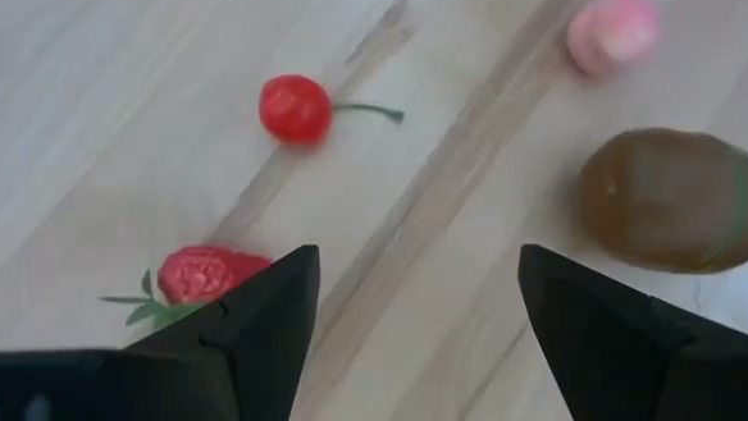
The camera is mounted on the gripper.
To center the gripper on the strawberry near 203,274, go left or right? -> left
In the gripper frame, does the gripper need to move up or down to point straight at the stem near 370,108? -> up
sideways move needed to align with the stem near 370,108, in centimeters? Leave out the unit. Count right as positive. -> -1.6
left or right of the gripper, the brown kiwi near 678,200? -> right
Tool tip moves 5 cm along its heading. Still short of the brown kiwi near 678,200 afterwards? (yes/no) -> no
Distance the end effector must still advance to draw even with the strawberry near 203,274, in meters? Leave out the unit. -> 0.011
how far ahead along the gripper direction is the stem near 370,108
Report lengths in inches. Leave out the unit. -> 2.5
